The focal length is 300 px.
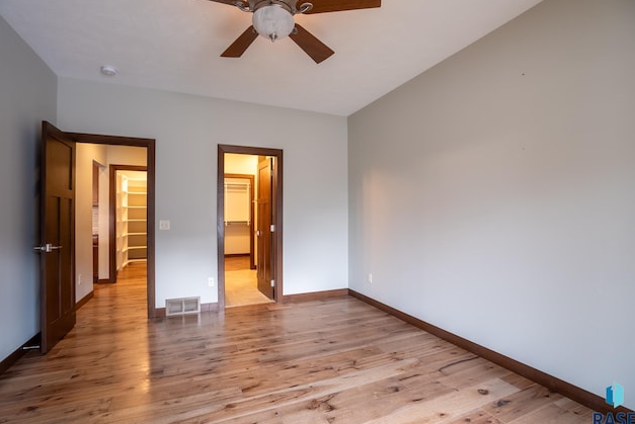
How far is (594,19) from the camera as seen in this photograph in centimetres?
193

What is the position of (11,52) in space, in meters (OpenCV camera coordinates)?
(-2.52, -1.32, 2.42)

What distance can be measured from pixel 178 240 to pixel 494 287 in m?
3.50

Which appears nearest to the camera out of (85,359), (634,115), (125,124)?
(634,115)

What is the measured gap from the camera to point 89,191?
14.1ft

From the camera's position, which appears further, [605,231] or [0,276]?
[0,276]

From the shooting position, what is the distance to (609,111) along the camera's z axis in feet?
6.12

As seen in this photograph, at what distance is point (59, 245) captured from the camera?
299 cm

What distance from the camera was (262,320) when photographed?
3566mm

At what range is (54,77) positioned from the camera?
3196 mm

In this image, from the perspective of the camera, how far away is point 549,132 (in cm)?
216

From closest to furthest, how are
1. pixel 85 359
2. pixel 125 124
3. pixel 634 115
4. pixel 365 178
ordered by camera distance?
pixel 634 115, pixel 85 359, pixel 125 124, pixel 365 178

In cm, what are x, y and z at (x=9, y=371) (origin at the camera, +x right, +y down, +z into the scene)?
(-244, 127, 233)

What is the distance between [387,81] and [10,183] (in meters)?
3.75

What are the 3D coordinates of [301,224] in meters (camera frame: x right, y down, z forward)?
(-0.24, 0.18, 4.40)

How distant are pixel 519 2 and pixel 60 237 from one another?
4558 mm

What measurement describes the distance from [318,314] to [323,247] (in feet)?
3.51

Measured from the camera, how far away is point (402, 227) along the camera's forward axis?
3568 millimetres

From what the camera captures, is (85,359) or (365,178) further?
(365,178)

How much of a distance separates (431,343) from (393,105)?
9.02 ft

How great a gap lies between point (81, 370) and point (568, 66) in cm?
429

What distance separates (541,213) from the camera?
2.21 meters

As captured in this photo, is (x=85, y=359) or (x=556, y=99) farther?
(x=85, y=359)
